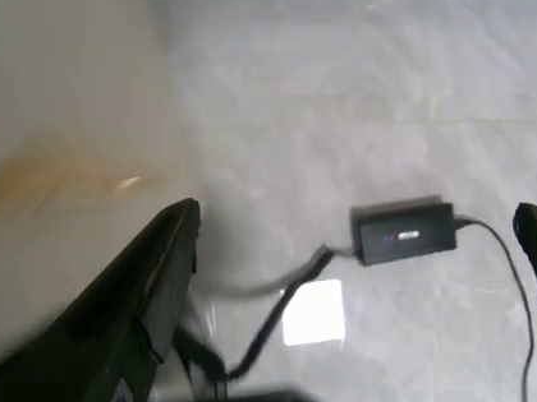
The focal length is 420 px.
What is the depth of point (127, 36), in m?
0.732
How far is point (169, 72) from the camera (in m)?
0.747
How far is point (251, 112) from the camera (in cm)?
79.6
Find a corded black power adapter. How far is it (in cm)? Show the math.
Location: (409, 231)
Endpoints: (355, 240), (454, 224)
Size in the image = √((454 - 355)² + (240 - 224)²) = 100 px
Physical size ≈ 20.0 cm
Distance = focal length · physical size / size in the image = 420 · 20.0 / 100 = 84.0 cm
